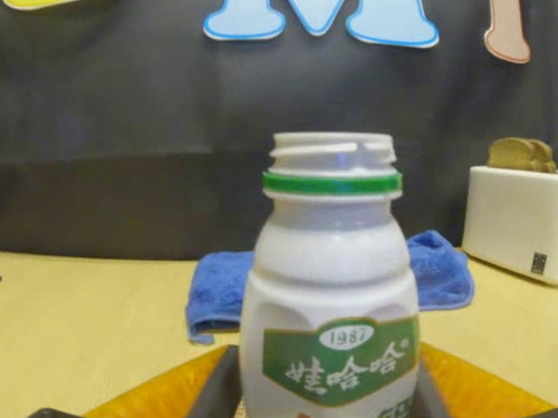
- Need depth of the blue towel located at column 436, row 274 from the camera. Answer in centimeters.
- 41.7cm.
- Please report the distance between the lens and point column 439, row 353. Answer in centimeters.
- 12.4cm.
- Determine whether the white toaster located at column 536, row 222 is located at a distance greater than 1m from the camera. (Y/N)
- N.
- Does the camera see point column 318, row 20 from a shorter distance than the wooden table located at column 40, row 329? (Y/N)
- N.
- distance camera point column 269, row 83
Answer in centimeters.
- 50.2cm.
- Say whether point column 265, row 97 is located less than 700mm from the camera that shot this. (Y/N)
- Y.
